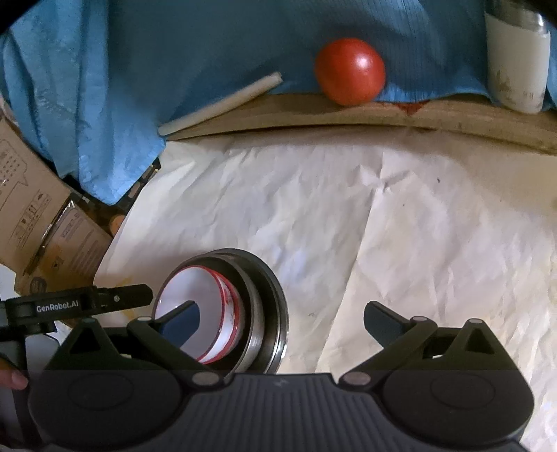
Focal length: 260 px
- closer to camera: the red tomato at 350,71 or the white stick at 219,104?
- The red tomato
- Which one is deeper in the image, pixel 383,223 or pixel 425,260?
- Pixel 383,223
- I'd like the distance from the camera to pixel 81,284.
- ~0.374 m
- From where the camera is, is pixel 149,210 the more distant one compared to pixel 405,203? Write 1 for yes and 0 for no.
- 1
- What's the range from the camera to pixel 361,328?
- ~0.202 m
